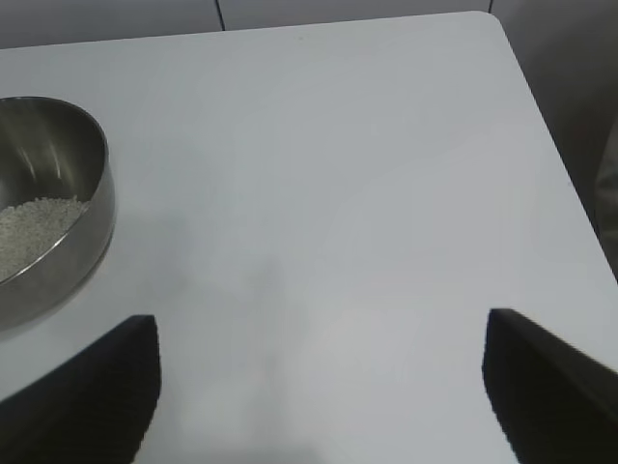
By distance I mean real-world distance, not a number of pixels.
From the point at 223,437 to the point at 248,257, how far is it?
0.439 feet

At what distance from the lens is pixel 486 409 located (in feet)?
1.012

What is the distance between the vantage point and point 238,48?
1.921ft

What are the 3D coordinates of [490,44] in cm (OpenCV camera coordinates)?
(20.3, -20.1, 57.0)

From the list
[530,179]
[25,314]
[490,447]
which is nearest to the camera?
[490,447]

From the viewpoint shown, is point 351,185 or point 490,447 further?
point 351,185

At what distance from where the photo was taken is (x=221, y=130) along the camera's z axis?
0.490 meters

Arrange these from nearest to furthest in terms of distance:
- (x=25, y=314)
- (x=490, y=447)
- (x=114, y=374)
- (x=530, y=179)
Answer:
(x=114, y=374)
(x=490, y=447)
(x=25, y=314)
(x=530, y=179)

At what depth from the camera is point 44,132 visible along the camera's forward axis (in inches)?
17.04

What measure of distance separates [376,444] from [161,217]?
0.803 feet

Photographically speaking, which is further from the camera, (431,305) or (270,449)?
(431,305)

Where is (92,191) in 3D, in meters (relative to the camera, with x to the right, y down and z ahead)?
(-0.187, -0.025, 0.424)

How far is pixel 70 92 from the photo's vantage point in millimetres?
538

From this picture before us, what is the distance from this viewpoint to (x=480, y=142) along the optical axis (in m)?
0.465

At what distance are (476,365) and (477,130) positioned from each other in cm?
24.1

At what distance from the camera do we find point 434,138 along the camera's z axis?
471 mm

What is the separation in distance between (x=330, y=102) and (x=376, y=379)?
0.970 ft

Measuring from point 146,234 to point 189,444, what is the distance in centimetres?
17.5

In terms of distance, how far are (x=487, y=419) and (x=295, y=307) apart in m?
0.142

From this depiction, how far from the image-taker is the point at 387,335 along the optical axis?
0.342 metres

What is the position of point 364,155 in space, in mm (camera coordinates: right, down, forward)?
(49, -62, 461)

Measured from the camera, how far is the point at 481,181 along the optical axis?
1.422 ft

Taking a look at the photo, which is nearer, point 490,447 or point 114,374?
point 114,374
